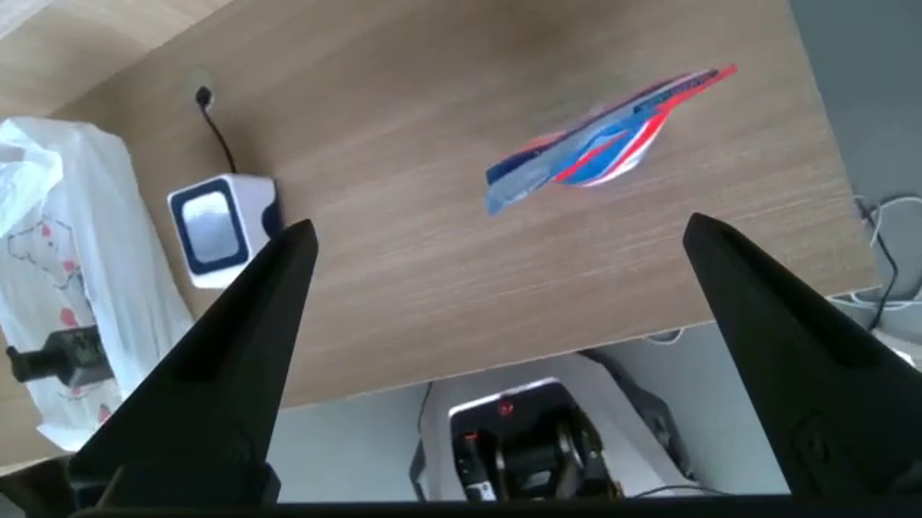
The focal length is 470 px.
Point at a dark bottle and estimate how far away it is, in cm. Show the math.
Pixel: (72, 359)
Edge pixels: (51, 334), (66, 385)
Size in the image = √((66 - 51)² + (385 - 334)²) = 53 px
True size ≈ 5.9 cm
Distance from the camera = focal length × true size / size in the image = 470 × 5.9 / 53 = 52.3 cm
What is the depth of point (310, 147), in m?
0.52
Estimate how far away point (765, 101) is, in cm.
37.2
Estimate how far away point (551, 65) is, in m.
0.42
